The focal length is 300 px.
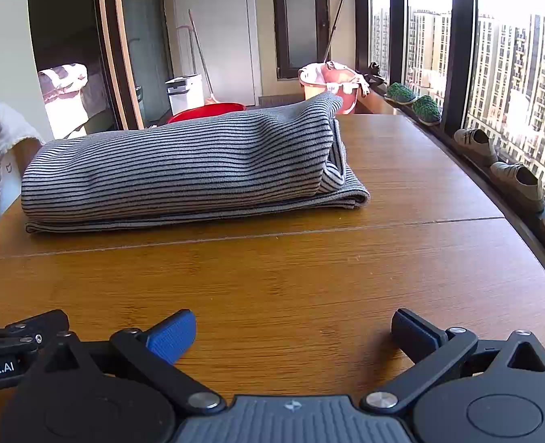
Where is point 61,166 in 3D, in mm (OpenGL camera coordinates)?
(-199, 55, -230)

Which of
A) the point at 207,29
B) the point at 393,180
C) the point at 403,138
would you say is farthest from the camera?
the point at 207,29

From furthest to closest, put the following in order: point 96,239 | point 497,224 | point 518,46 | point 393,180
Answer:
point 518,46 > point 393,180 > point 96,239 > point 497,224

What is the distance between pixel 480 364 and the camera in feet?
0.23

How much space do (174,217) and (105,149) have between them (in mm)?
91

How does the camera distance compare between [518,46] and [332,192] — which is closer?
[332,192]

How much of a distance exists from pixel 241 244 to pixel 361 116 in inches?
12.28

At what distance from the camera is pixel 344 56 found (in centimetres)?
218.3

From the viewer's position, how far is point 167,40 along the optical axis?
1.99 metres

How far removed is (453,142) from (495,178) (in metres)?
0.32

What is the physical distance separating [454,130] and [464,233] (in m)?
1.20

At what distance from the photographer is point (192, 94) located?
1827 mm

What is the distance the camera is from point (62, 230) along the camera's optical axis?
0.781ft

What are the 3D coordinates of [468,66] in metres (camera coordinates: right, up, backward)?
(0.783, 0.658, -0.922)

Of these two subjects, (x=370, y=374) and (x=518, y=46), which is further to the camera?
(x=518, y=46)

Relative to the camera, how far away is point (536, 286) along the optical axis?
14.7cm

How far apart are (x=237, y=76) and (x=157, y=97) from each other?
657mm

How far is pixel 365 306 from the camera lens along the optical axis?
0.16 meters

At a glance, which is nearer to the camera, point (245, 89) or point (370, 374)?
point (370, 374)

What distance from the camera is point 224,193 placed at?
0.702 feet

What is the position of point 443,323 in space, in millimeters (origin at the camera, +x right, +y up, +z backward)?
(95, -56, -143)

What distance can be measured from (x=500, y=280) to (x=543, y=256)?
0.68 m

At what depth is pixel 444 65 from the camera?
1.14 metres
